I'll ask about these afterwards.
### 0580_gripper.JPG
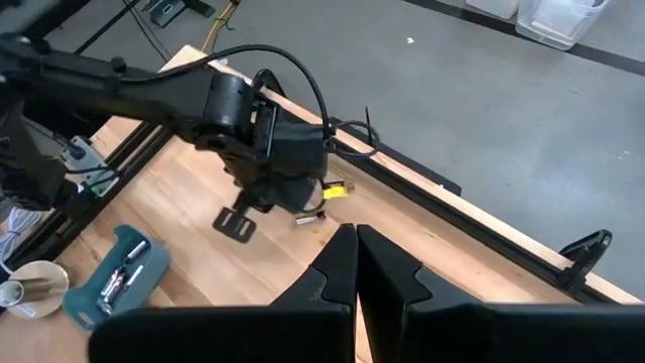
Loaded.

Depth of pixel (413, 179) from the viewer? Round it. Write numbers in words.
Fifty-two centimetres.
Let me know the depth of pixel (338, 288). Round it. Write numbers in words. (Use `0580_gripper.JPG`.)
Six centimetres.
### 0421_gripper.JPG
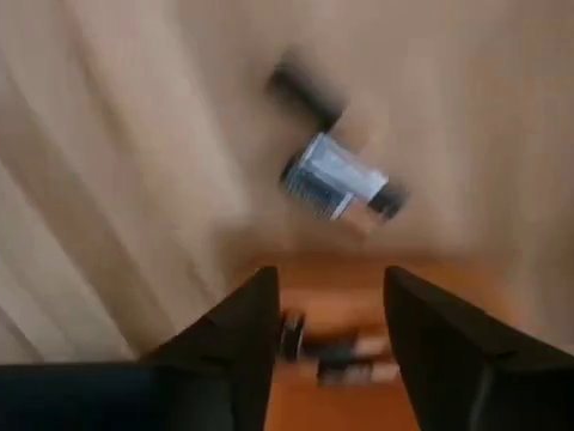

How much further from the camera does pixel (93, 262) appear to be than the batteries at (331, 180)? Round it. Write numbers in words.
Six centimetres.
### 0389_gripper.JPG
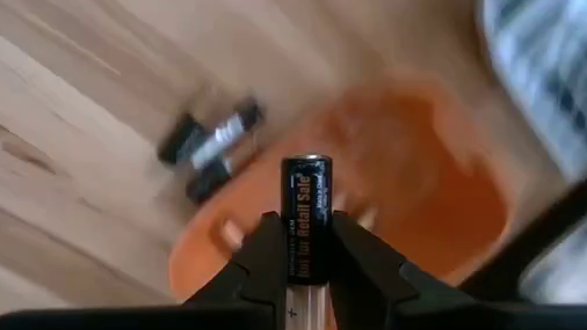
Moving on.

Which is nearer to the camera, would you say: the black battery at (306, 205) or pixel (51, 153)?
The black battery at (306, 205).
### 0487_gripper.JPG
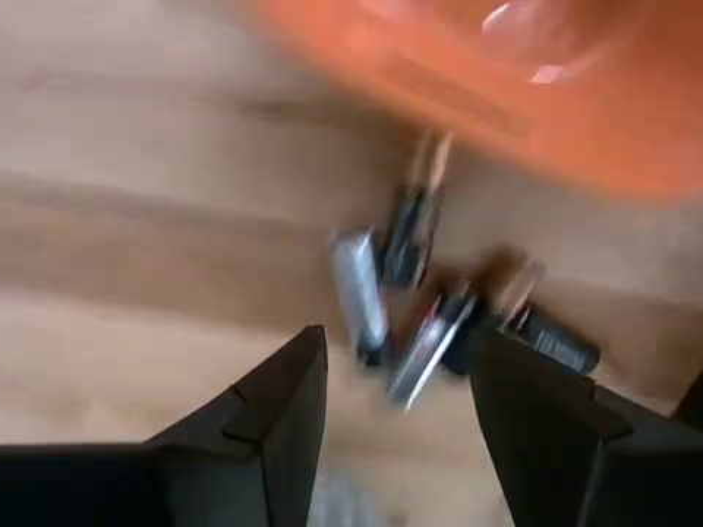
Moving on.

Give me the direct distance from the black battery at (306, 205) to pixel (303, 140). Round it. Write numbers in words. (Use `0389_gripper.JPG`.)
Thirteen centimetres.
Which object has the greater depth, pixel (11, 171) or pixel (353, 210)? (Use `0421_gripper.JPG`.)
Pixel (11, 171).
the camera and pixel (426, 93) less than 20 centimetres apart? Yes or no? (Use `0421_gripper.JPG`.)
Yes.
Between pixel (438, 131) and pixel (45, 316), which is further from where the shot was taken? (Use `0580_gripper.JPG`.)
Pixel (438, 131).
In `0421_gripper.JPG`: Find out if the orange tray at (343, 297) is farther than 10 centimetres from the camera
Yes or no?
Yes.
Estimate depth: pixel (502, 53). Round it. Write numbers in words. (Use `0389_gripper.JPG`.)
Eighteen centimetres.
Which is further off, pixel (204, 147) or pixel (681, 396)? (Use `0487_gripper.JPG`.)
Pixel (681, 396).
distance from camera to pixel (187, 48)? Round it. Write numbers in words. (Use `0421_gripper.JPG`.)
Seventeen centimetres.
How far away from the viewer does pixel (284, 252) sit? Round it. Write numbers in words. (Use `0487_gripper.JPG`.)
Fifteen centimetres.
